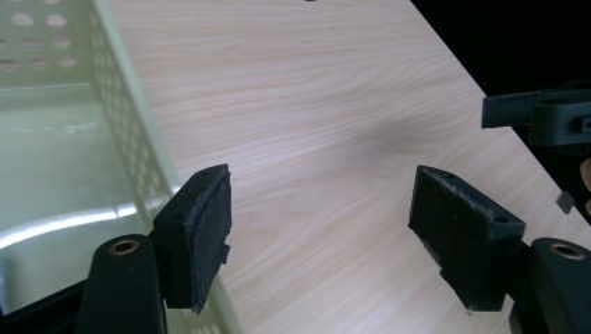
| farther object (the spot at pixel x=307, y=116 | the spot at pixel x=230, y=297) | The spot at pixel x=307, y=116. |
| farther object (the spot at pixel x=269, y=68 | the spot at pixel x=358, y=64) | The spot at pixel x=358, y=64. |
| farther object (the spot at pixel x=230, y=306 | the spot at pixel x=154, y=256) | The spot at pixel x=230, y=306. |
| estimated depth of the spot at pixel x=450, y=132 | 39.5 centimeters. |
| the spot at pixel x=358, y=64 → the spot at pixel x=230, y=306 length | 33.6 centimeters. |
| direct distance the spot at pixel x=307, y=116–the spot at pixel x=450, y=132 | 21.3 centimeters. |
